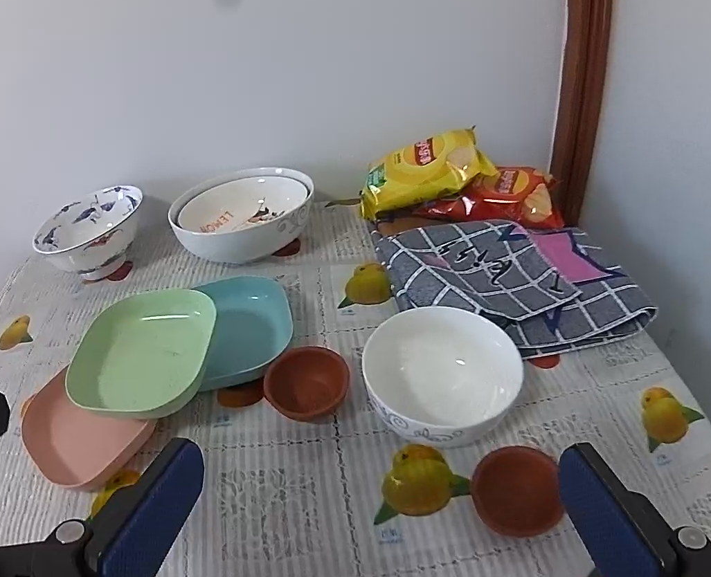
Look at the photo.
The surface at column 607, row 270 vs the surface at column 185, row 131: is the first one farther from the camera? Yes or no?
no
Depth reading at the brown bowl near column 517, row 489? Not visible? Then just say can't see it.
Estimated at 26.6 cm.
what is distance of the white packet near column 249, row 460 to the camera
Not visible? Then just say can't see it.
can't see it
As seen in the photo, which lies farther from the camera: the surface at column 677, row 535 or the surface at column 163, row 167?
That would be the surface at column 163, row 167.
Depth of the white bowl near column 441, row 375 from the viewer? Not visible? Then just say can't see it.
Looks like 35.7 cm.
